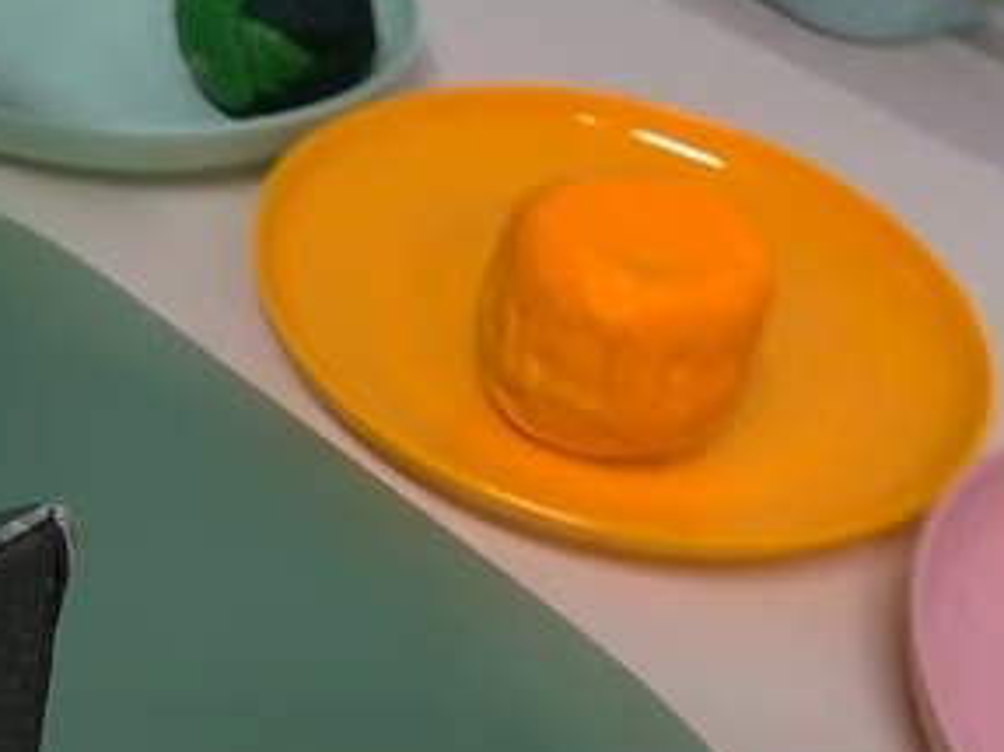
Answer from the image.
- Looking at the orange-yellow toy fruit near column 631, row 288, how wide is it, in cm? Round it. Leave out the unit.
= 6
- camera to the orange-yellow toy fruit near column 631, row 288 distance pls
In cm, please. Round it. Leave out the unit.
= 31
